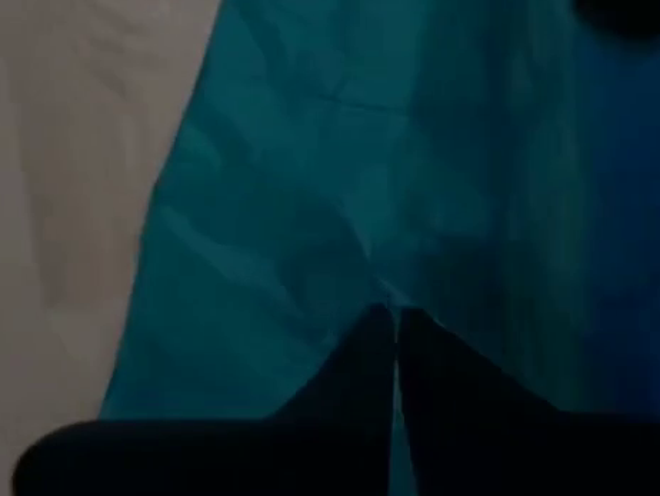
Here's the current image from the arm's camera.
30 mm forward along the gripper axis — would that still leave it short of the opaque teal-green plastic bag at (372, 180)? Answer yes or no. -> Yes
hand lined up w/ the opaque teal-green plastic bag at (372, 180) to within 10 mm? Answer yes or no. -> No
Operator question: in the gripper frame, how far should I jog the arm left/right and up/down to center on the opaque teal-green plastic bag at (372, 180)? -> Left 5 mm, up 24 mm
